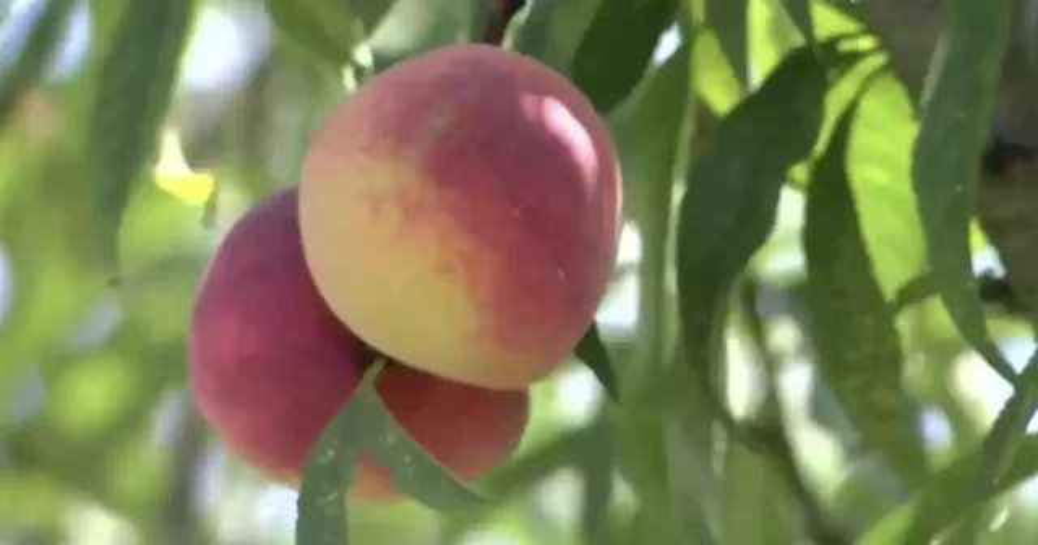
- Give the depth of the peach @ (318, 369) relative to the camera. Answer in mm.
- Roughly 495 mm.
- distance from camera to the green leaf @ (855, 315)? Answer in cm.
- Roughly 60.0 cm.
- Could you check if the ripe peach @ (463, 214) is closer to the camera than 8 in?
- No.
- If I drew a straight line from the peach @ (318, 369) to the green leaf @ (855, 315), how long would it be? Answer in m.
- Roughly 0.163 m.
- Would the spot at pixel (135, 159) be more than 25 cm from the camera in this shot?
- Yes.
